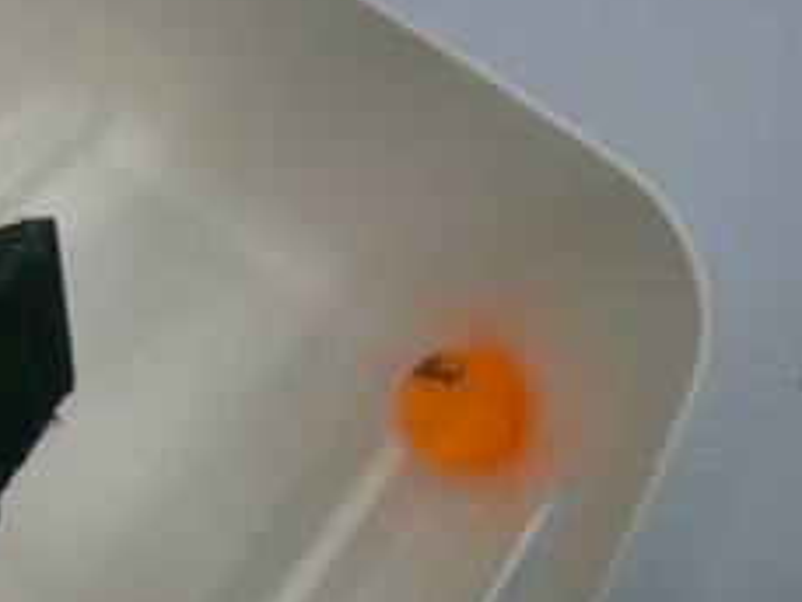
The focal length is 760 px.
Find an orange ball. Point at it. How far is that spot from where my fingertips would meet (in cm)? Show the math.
Where the fingertips would meet: pixel (436, 246), depth ≈ 11.4 cm
Orange ball: pixel (460, 418), depth ≈ 25.4 cm
Ahead = object depth - fingertip depth = 25.4 - 11.4 = 14.0 cm
Right of the fingertips ≈ 2.0 cm
Down from the fingertips ≈ 6.7 cm
Straight-line distance = sqrt(ahead^2 + right^2 + down^2) = sqrt(14.0^2 + 2.0^2 + 6.7^2) = 15.6 cm
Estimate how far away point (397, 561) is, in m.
0.25
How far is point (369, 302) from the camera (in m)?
0.28
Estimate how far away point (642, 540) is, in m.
0.26
